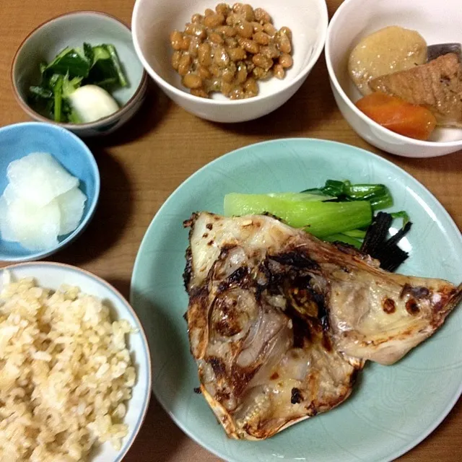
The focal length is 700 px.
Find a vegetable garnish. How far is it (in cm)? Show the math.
Position in the image: (335, 216)
Opposite edges: (227, 194), (407, 230)
Span in the image = √((407 − 227)² + (230 − 194)²) = 184 px
True span ≈ 12.0 cm
Depth = focal length × true span / span in the image = 700 × 12.0 / 184 = 45.7 cm
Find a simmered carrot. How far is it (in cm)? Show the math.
Position in the image: (398, 115)
Opposite edges: (359, 99), (434, 128)
Span in the image = √((434 − 359)² + (128 − 99)²) = 80 px
True span ≈ 5.1 cm
Depth = focal length × true span / span in the image = 700 × 5.1 / 80 = 44.6 cm
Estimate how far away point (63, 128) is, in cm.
45.2
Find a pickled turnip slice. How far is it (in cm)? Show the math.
Position in the image: (39, 178)
Opposite edges: (6, 172), (78, 185)
Span in the image = √((78 − 6)² + (185 − 172)²) = 73 px
True span ≈ 4.7 cm
Depth = focal length × true span / span in the image = 700 × 4.7 / 73 = 45.1 cm
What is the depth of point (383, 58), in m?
0.470
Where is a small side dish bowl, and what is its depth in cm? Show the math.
Position in the image: (71, 38)
Opposite edges: (22, 42), (146, 87)
Span in the image = √((146 − 22)² + (87 − 42)²) = 132 px
True span ≈ 9.2 cm
Depth = focal length × true span / span in the image = 700 × 9.2 / 132 = 48.8 cm
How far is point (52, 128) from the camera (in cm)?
45.4
